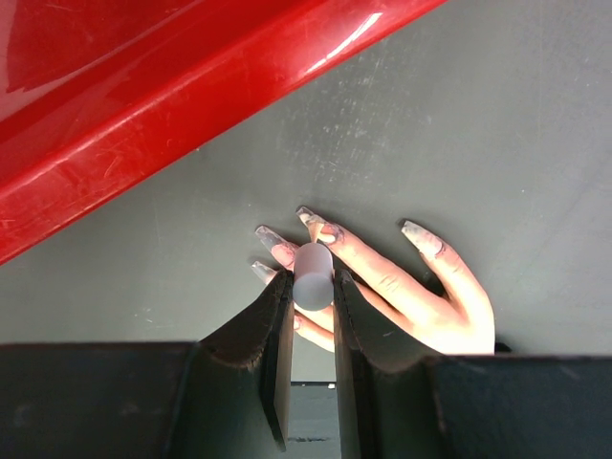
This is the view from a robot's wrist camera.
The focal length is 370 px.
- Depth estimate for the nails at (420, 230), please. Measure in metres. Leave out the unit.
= 0.198
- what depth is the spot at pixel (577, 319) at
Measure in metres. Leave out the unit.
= 0.300
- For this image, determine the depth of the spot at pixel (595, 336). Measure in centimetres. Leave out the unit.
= 32.2
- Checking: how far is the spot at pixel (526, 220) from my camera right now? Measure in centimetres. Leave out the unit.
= 22.4
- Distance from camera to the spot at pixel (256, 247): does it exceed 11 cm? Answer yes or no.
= Yes
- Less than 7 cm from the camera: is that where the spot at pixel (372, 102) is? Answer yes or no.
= No
